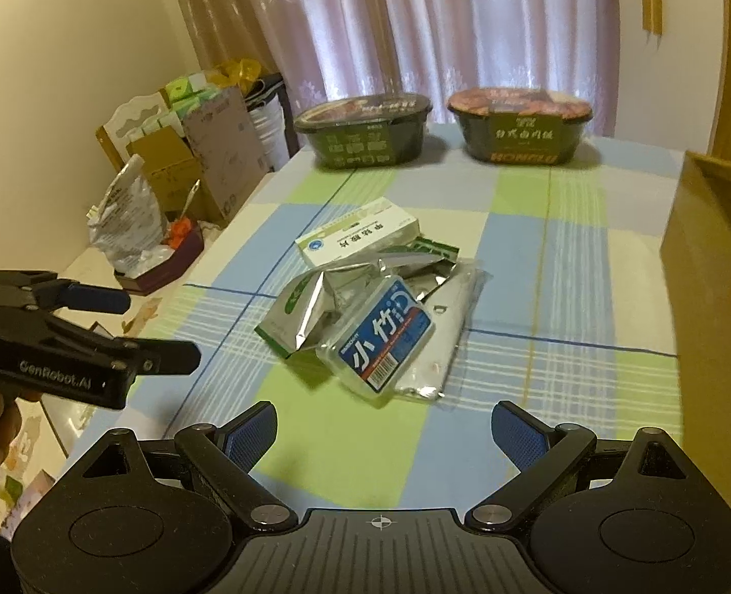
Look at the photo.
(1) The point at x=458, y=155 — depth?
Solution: The point at x=458, y=155 sits about 55cm away.
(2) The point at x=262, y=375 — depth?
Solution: The point at x=262, y=375 sits about 33cm away.
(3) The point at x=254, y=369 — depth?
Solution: The point at x=254, y=369 sits about 34cm away.
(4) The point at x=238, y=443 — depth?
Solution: The point at x=238, y=443 sits about 10cm away.
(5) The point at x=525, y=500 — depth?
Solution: The point at x=525, y=500 sits about 6cm away.
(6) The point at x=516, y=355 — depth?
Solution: The point at x=516, y=355 sits about 29cm away.
